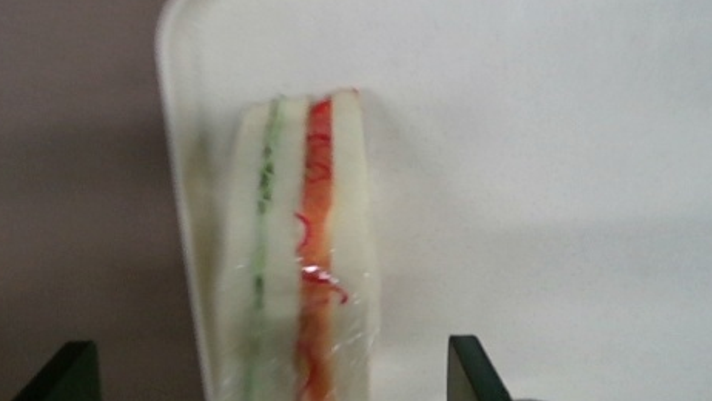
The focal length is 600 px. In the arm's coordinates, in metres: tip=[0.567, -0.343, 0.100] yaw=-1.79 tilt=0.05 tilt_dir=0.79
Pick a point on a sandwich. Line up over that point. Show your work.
Sandwich: at (293, 315)
Spot straight below the gripper: (318, 301)
Error right in the image ≈ -0.008 m
Error up in the image ≈ -0.004 m
Image right, in the arm's axes = (cos(yaw), sin(yaw)) = (cos(-1.79), sin(-1.79)) = (-0.217, -0.976)
Image up, in the arm's axes = (-sin(yaw), cos(yaw)) = (0.976, -0.217)
Move = error right × image right + error up × image up = -0.008 × (-0.217, -0.976) + (-0.004) × (0.976, -0.217) = (-0.002, 0.009) m
Target = tip + move = (0.567, -0.343) + (-0.002, 0.009) = (0.565, -0.334) m
Length of the move = √((-0.002)² + 0.009²) = 0.009 m
Lined up before the move (within 0.02 m)? 0.009 < 0.02, so yes
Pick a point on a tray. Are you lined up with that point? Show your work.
Tray: at (595, 173)
Spot straight below the gripper: (318, 301)
Error right in the image ≈ 0.111 m
Error up in the image ≈ 0.029 m
Image right, in the arm's axes = (cos(yaw), sin(yaw)) = (cos(-1.79), sin(-1.79)) = (-0.217, -0.976)
Image up, in the arm's axes = (-sin(yaw), cos(yaw)) = (0.976, -0.217)
Move = error right × image right + error up × image up = 0.111 × (-0.217, -0.976) + 0.029 × (0.976, -0.217) = (0.004, -0.115) m
Target = tip + move = (0.567, -0.343) + (0.004, -0.115) = (0.571, -0.458) m
Length of the move = √(0.004² + (-0.115)²) = 0.115 m
Lined up (within 0.02 m)? 0.115 ≥ 0.02, so no
